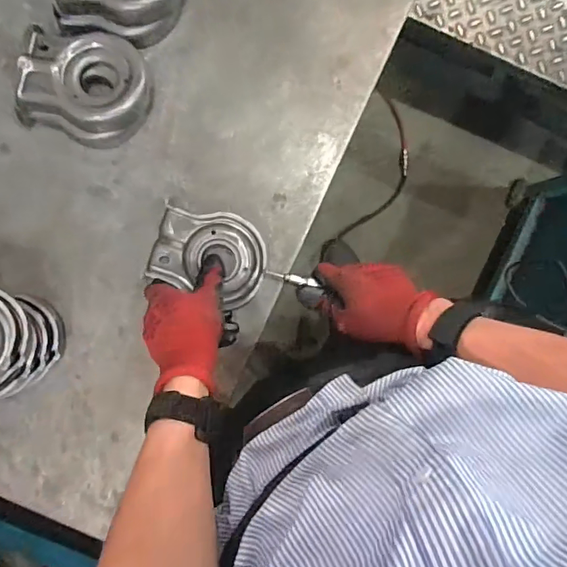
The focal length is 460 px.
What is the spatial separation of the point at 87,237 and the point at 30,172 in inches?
3.95

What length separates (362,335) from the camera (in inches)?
17.39

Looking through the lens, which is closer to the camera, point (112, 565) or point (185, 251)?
point (112, 565)

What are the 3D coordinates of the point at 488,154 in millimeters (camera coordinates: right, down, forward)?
(562, -353, 1239)

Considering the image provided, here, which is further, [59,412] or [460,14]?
[460,14]

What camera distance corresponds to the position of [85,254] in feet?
1.725

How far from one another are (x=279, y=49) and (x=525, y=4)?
713 millimetres

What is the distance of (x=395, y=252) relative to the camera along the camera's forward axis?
1.235m

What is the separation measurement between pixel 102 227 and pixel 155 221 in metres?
0.062

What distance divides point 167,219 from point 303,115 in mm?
192

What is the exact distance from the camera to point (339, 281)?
46.4cm

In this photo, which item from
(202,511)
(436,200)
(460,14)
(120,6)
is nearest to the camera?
(202,511)

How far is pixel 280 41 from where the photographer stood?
1.682ft

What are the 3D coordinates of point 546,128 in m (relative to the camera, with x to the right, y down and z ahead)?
(0.703, -0.415, 1.203)

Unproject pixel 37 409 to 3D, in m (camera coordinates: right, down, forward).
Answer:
(-0.276, 0.141, 0.530)

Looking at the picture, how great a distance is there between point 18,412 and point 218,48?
46.6cm

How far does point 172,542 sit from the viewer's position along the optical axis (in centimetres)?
30.3

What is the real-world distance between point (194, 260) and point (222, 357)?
0.113 meters

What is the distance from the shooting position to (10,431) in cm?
53.5

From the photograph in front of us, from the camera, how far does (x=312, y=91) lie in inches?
20.24

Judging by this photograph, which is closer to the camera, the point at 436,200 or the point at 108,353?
the point at 108,353

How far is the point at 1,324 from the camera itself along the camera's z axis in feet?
1.510

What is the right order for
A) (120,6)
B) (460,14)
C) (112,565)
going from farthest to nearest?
(460,14) → (120,6) → (112,565)
